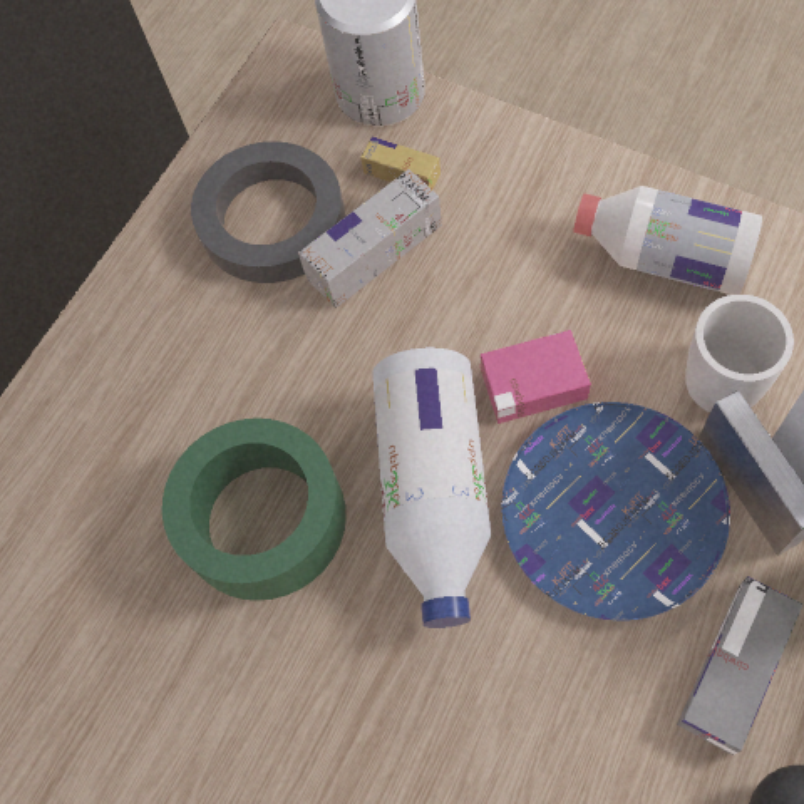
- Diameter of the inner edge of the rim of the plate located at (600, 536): 6.0 in
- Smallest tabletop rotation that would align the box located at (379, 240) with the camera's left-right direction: 41 deg
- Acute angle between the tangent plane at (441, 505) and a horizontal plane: 8 deg
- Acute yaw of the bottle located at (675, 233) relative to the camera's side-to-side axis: 19 deg
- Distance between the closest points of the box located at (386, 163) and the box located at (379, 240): 0.3 in
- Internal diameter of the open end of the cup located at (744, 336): 2.2 in
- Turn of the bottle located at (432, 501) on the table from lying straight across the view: 85 deg
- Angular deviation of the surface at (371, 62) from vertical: 0 deg
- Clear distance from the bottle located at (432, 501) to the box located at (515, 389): 0.4 in
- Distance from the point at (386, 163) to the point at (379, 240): 3.3 in
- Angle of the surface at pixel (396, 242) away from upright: 1 deg
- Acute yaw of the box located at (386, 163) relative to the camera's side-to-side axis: 24 deg
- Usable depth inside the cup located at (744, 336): 2.5 in
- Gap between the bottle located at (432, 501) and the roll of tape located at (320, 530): 1.1 in
